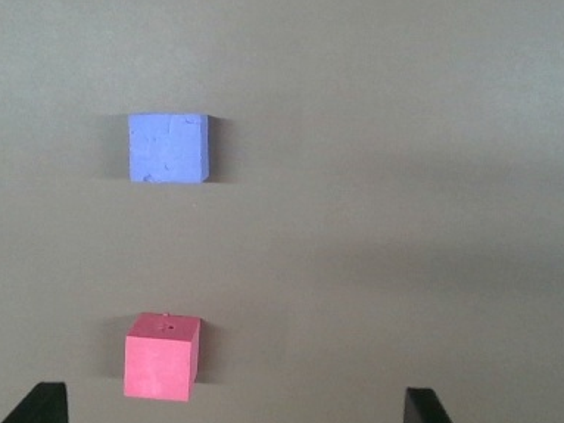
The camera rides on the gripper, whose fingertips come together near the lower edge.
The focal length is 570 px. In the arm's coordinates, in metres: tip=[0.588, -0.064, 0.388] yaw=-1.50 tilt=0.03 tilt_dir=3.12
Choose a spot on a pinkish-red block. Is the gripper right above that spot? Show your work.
Pinkish-red block: at (161, 348)
Going straight down, the gripper lands at: (263, 219)
Error right in the picture ≈ -0.095 m
Error up in the picture ≈ -0.108 m
Picture right, in the arm's axes = (cos(yaw), sin(yaw)) = (cos(-1.50), sin(-1.50)) = (0.071, -0.997)
Picture up, in the arm's axes = (-sin(yaw), cos(yaw)) = (0.997, 0.071)
Move = error right * picture right + error up * picture up = -0.095 * (0.071, -0.997) + (-0.108) * (0.997, 0.071) = (-0.114, 0.087) m
New position = tip + move = (0.588, -0.064) + (-0.114, 0.087) = (0.474, 0.023) m
Length of the move = sqrt((-0.114)^2 + 0.087^2) = 0.143 m
Lined up (within 0.02 m)? 0.143 >= 0.02, so no
